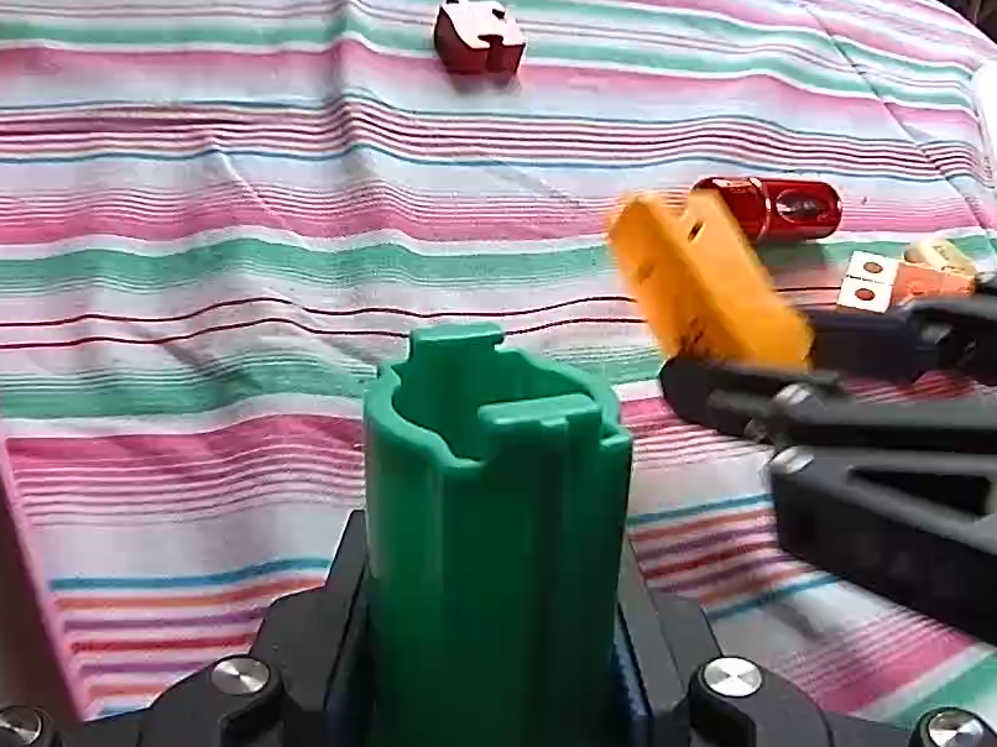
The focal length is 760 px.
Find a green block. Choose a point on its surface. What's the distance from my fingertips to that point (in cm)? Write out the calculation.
Where the fingertips would meet: pixel (481, 525), depth ≈ 13.1 cm
Green block: pixel (496, 455), depth ≈ 7.5 cm
Ahead = object depth - fingertip depth = 7.5 - 13.1 = -5.6 cm
Right of the fingertips ≈ 0.2 cm
Down from the fingertips ≈ -2.2 cm
Distance = sqrt(ahead^2 + right^2 + down^2) = sqrt((-5.6)^2 + 0.2^2 + (-2.2)^2) = 6.0 cm
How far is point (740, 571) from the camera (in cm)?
19.2
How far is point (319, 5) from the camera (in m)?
0.32
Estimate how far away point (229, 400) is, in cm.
18.8
